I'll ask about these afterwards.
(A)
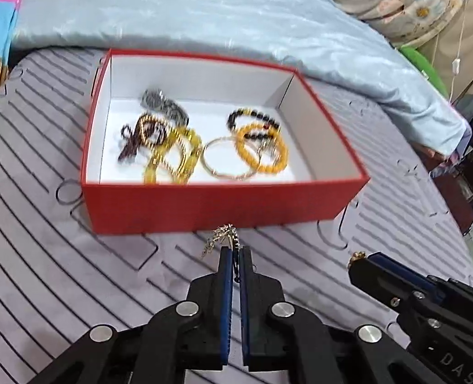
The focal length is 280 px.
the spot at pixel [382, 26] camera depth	101.8 centimeters
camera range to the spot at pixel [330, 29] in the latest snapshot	68.7 centimeters
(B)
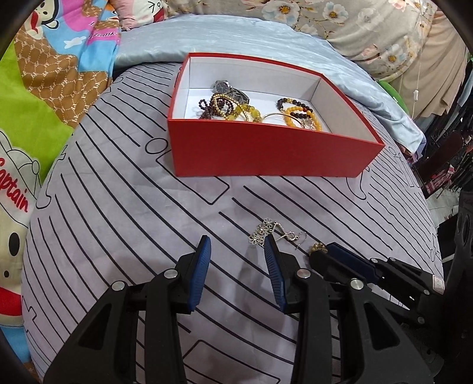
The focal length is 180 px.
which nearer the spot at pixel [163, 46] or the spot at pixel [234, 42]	The spot at pixel [163, 46]
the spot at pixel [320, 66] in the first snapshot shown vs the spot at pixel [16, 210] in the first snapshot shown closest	The spot at pixel [16, 210] in the first snapshot shown
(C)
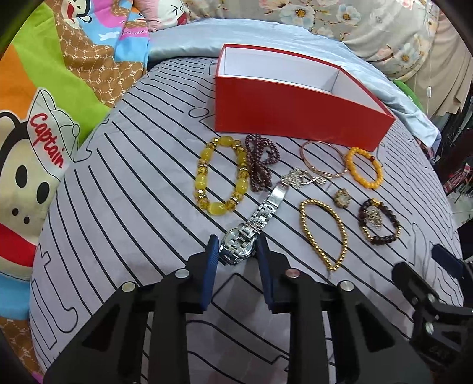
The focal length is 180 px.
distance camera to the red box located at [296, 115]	17.2 centimeters
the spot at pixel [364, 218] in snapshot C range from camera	14.6 centimeters
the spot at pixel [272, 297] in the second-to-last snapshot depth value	12.5 centimeters
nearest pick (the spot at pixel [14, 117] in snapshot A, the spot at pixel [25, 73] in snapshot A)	The spot at pixel [14, 117] in snapshot A
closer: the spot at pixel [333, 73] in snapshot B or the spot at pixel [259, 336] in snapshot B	The spot at pixel [259, 336] in snapshot B
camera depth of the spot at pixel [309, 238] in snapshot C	13.4 centimeters
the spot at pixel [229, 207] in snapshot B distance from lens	16.0 centimeters
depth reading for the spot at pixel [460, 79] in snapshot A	98.7 centimeters
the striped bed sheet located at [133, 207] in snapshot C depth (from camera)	13.6 centimeters
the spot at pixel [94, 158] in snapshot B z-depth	15.5 centimeters
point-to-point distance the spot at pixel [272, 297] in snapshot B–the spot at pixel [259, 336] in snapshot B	3.4 centimeters
